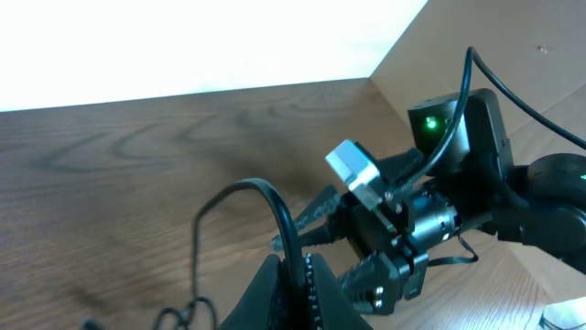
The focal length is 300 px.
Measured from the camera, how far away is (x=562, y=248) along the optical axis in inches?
8.21

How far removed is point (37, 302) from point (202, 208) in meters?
0.22

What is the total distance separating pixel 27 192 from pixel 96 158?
0.10 metres

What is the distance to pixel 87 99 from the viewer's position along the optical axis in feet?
1.63

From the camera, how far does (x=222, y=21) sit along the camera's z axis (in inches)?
20.41

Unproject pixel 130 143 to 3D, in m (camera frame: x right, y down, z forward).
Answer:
(-0.276, -0.037, 0.496)

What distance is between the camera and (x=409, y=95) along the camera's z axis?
3.020 feet

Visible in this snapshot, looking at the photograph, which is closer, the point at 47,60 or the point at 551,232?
the point at 551,232

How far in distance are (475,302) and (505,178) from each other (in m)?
0.54

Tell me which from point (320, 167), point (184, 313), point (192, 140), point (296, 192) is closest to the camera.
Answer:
point (184, 313)

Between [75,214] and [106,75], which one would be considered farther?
[106,75]

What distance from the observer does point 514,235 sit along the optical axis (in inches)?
9.13

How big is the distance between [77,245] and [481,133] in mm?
475

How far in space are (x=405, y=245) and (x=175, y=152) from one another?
0.43 meters

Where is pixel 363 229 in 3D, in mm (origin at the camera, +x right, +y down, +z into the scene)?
(59, 56, 258)

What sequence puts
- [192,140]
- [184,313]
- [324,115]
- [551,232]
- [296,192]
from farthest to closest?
[324,115], [296,192], [192,140], [184,313], [551,232]

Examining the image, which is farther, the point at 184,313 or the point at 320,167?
the point at 320,167

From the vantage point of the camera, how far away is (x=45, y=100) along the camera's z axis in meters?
0.46

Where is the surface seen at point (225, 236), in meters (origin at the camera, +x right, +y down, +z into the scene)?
(-0.112, 0.115, 0.478)

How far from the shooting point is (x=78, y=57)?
1.418 feet

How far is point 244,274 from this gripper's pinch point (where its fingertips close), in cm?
39.5

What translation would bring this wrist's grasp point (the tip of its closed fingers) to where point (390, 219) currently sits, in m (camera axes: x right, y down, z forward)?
(0.079, 0.011, 0.148)

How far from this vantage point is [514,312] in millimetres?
678

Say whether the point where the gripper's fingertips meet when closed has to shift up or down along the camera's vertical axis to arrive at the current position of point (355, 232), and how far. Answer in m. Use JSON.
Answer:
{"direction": "down", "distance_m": 0.028}

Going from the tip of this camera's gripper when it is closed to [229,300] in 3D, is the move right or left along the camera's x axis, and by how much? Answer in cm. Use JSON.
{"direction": "left", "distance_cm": 9.4}

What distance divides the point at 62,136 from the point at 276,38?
427 mm

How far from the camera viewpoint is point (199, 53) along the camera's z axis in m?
0.55
